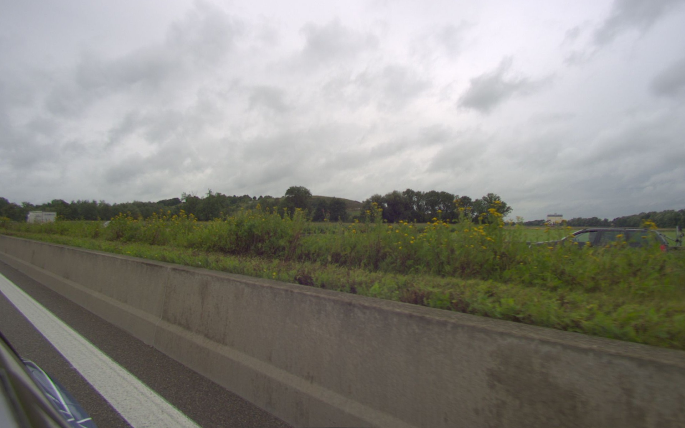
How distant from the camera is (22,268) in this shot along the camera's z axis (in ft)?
33.5

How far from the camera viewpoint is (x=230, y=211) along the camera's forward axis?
710 cm

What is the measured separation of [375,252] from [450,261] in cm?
107

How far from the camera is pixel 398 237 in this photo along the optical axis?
4.59m

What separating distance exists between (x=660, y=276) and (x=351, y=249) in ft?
10.1

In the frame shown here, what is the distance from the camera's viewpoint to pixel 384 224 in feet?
17.7

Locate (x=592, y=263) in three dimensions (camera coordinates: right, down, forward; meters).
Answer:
(2.45, 0.47, 3.42)

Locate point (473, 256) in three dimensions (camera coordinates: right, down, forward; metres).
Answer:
(1.37, 0.43, 3.58)

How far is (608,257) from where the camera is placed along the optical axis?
3511mm

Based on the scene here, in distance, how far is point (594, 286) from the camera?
113 inches

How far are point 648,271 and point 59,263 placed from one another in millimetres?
9844

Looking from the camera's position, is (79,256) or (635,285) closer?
(635,285)

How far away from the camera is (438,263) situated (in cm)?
439

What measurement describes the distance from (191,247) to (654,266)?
284 inches

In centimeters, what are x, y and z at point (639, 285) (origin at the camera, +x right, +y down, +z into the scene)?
(237, 56, 279)

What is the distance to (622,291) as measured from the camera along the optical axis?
277cm

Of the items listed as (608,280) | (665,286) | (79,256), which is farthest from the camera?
(79,256)

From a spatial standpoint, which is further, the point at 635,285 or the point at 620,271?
the point at 620,271

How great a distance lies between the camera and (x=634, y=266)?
3086 mm

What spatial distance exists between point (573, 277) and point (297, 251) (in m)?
3.76

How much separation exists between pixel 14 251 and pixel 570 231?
50.8 feet

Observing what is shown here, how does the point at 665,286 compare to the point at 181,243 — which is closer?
the point at 665,286

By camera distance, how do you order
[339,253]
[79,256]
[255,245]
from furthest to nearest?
[79,256] > [255,245] > [339,253]
